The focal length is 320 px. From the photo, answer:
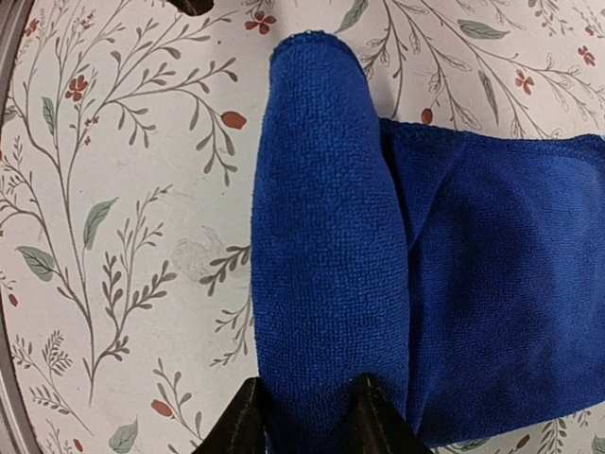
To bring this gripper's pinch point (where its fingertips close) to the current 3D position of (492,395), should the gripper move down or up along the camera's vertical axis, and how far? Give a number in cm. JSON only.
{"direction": "down", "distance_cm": 2.1}

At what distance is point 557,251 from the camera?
111 millimetres

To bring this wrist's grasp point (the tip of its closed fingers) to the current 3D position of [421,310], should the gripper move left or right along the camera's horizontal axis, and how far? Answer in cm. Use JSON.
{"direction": "right", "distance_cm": 4.3}

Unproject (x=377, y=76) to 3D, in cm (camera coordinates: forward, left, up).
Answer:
(13.2, -3.3, 6.7)

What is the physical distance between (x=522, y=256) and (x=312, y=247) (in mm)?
92

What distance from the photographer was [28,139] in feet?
0.43

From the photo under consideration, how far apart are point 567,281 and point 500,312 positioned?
43mm

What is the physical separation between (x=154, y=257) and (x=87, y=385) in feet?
0.26

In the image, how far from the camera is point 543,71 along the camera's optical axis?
13.3 cm

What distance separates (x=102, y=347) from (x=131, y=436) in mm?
48

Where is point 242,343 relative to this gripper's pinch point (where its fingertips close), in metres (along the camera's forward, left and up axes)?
(0.030, 0.026, 0.004)

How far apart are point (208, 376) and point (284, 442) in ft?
0.17

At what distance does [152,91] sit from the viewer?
0.13 metres

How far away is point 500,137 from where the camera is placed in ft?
0.43

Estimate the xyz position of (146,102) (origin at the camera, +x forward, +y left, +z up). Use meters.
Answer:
(0.131, 0.074, 0.057)

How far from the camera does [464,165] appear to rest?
11.8cm

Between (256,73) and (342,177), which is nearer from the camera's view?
(342,177)

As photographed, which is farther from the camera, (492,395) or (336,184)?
(492,395)

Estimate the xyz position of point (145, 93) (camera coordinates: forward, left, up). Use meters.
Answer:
(0.132, 0.076, 0.063)

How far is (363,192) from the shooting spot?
0.08 meters

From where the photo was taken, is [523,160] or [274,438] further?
[523,160]

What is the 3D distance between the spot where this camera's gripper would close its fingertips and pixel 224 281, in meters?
0.06

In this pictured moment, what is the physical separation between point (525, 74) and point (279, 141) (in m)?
0.15

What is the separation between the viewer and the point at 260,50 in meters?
0.13

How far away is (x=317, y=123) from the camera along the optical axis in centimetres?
7.8
